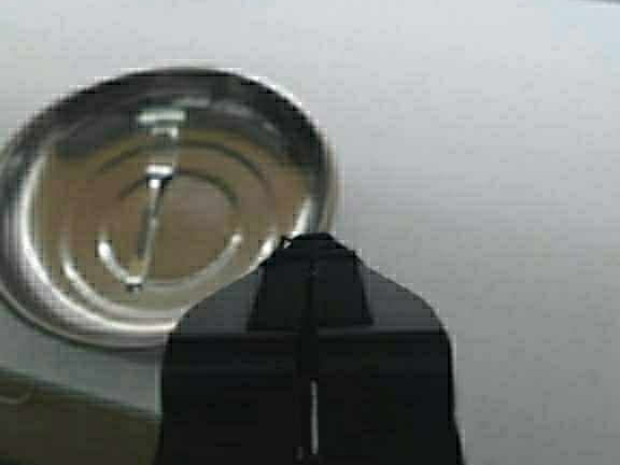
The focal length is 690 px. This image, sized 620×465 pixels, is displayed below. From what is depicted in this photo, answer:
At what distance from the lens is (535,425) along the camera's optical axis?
496 millimetres

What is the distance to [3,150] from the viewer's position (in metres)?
0.615

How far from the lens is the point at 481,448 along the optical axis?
1.605 feet

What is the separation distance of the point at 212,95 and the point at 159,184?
9.6 cm

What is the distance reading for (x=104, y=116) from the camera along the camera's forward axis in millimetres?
642

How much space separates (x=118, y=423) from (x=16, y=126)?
33.3 centimetres

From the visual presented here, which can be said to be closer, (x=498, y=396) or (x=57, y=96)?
(x=498, y=396)

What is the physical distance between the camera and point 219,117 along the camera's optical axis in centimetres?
63.6

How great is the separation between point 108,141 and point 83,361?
0.681ft

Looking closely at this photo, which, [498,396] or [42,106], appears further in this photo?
[42,106]

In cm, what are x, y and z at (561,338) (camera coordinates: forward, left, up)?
(53.3, -19.7, -8.3)

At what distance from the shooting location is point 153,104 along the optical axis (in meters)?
0.646

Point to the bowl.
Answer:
(160, 199)

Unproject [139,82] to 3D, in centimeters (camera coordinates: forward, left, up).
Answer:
(64.3, 15.8, 14.0)

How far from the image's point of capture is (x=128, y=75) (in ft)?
2.109

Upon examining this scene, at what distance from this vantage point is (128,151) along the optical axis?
639 mm

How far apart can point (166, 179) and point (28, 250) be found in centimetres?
13.0
